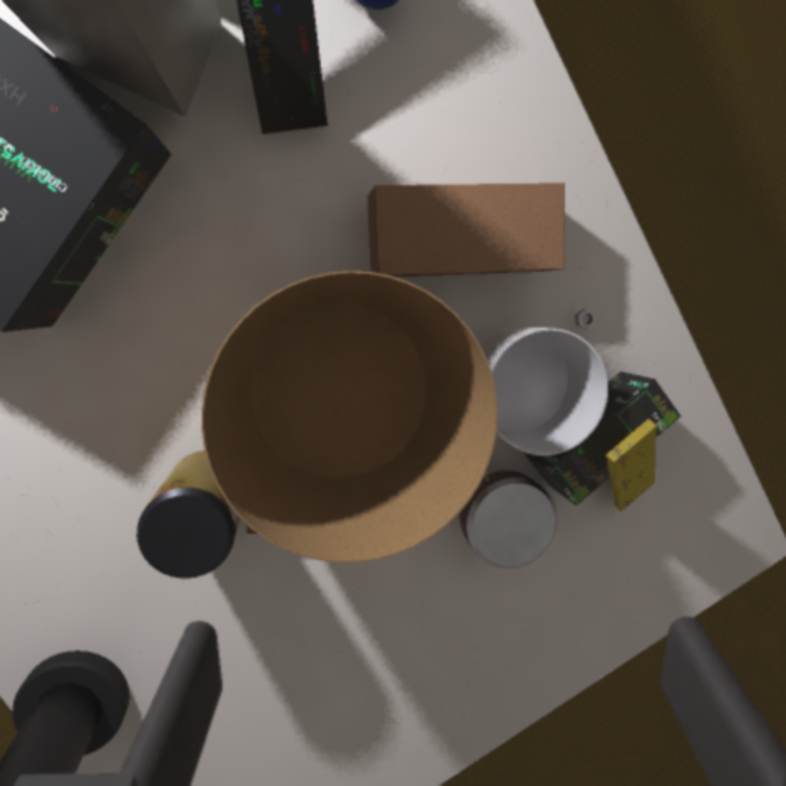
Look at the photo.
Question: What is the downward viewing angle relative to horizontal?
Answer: 78°.

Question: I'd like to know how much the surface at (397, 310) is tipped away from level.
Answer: 75°.

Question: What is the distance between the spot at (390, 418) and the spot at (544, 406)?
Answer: 14.4 cm.

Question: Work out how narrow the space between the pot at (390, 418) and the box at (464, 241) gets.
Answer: 1.1 cm.

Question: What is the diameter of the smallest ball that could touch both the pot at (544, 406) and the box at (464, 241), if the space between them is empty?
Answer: 4.7 cm.

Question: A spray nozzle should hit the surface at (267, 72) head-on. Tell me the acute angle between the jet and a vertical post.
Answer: 37°.

